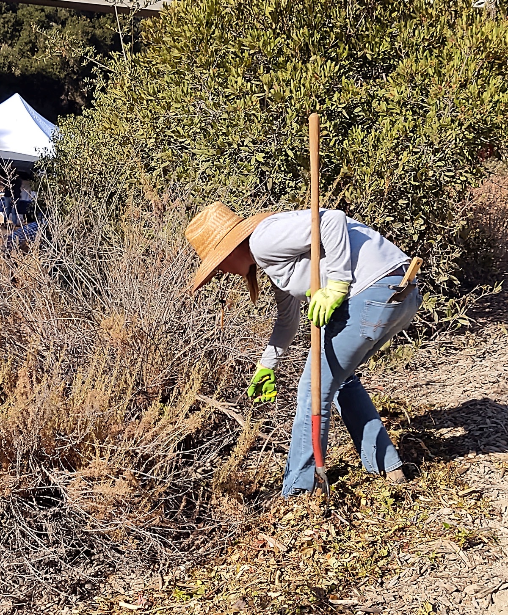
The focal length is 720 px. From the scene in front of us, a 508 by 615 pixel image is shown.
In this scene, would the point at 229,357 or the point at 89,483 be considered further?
the point at 229,357

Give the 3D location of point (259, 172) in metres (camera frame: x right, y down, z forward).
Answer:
(0.04, -0.95, 5.04)

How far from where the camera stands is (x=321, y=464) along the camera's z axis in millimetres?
3094

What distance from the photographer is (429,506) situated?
10.8ft

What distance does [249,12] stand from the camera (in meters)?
5.05

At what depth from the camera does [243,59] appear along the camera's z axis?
4984 mm

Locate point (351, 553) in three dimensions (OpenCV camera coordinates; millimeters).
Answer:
(417, 1058, 3072)

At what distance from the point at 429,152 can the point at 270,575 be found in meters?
3.08

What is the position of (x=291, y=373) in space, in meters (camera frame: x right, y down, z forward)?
(0.23, 0.41, 4.43)

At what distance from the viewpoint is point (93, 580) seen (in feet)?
10.3

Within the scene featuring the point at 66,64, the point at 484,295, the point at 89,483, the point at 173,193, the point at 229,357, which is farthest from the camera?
the point at 66,64

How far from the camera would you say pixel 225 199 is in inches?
188

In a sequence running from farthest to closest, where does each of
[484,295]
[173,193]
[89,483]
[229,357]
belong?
[484,295]
[173,193]
[229,357]
[89,483]

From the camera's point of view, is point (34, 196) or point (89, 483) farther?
point (34, 196)

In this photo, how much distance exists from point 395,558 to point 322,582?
1.09ft

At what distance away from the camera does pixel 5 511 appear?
3.09m

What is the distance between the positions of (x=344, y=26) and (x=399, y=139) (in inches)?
36.7

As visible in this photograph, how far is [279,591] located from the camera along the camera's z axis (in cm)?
289

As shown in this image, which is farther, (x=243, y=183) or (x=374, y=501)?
(x=243, y=183)

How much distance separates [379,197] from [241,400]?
182cm

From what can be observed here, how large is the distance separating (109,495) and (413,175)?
10.1 feet

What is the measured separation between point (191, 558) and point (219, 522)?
215 millimetres

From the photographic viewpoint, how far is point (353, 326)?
2.92 meters
